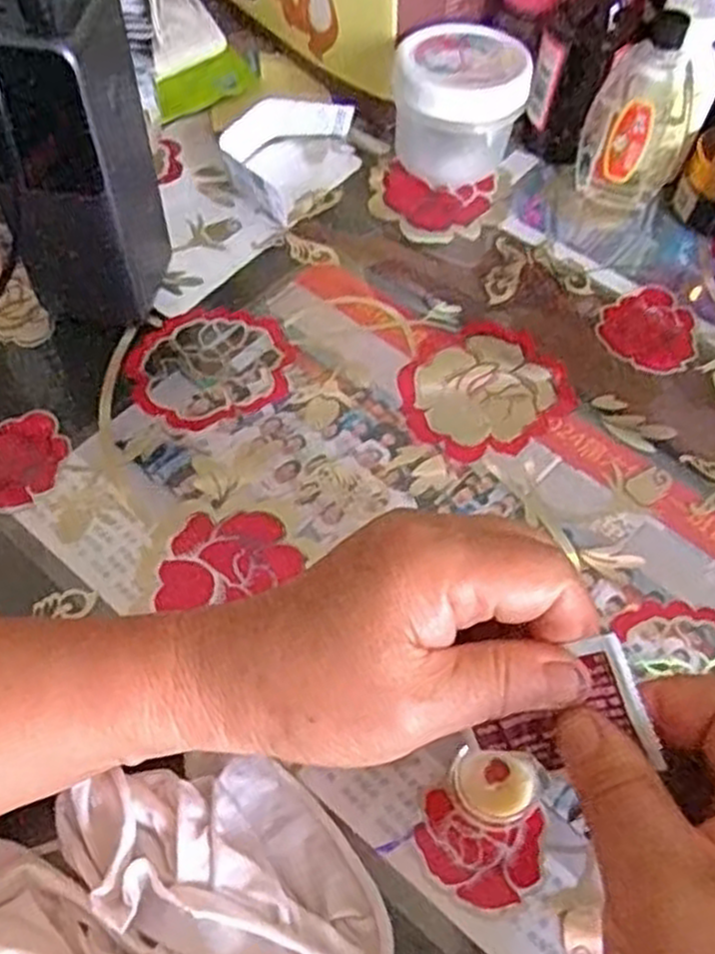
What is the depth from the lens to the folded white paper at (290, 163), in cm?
42.4
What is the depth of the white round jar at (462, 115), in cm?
41.6
